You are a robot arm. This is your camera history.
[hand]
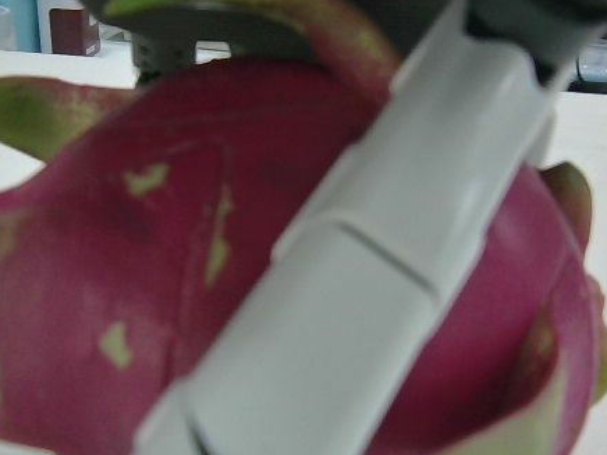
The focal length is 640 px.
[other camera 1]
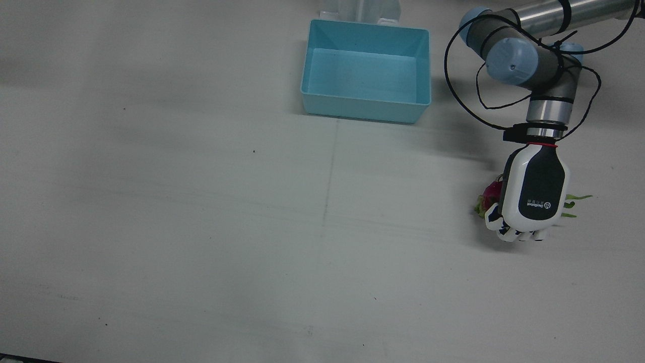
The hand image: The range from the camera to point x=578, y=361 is 0.091 meters.
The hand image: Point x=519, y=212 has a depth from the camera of 0.091 meters.
